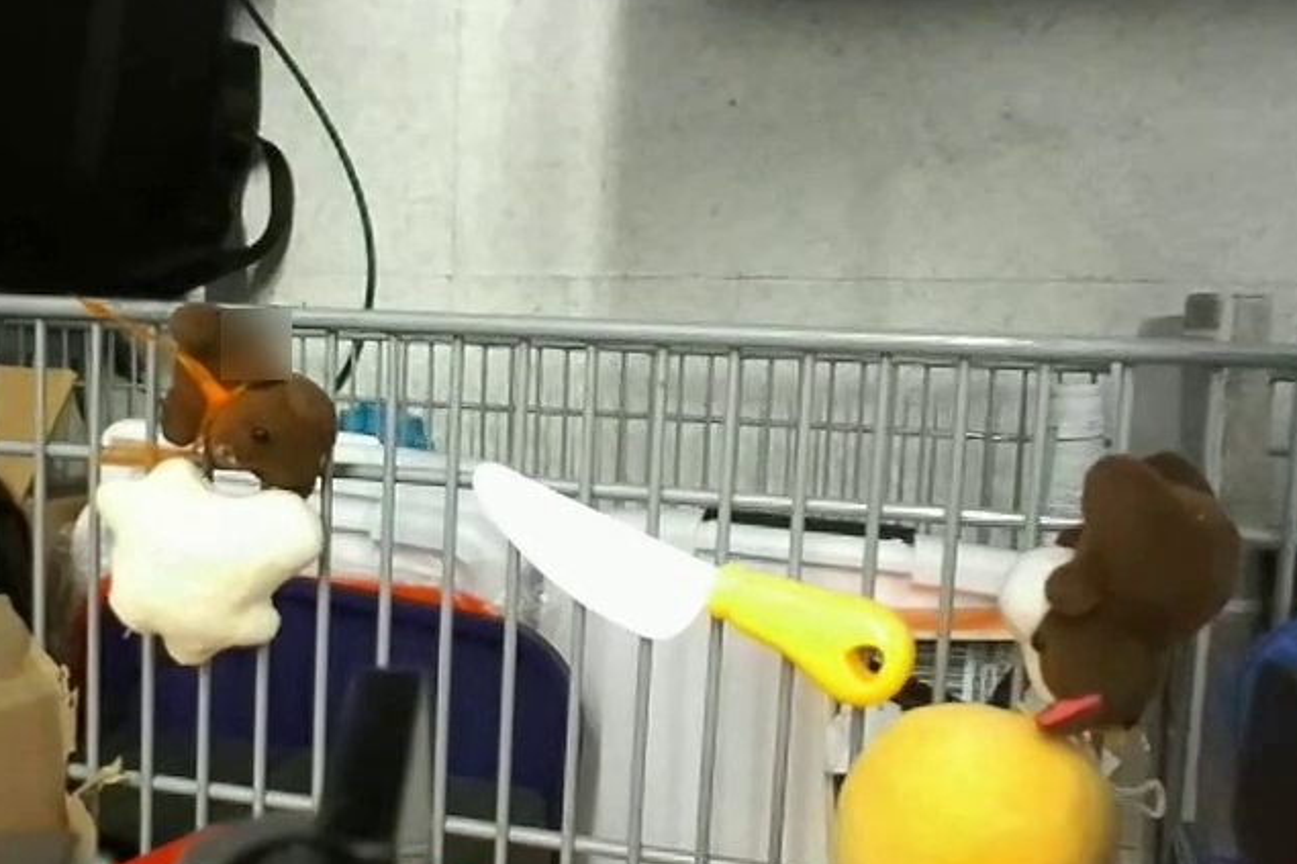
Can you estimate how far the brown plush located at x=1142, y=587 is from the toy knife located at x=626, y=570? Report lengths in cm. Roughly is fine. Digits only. 14
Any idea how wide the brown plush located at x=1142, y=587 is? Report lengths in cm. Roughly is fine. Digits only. 3
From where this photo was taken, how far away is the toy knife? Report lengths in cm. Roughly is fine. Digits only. 41
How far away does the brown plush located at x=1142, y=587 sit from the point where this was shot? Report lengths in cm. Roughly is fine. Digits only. 34
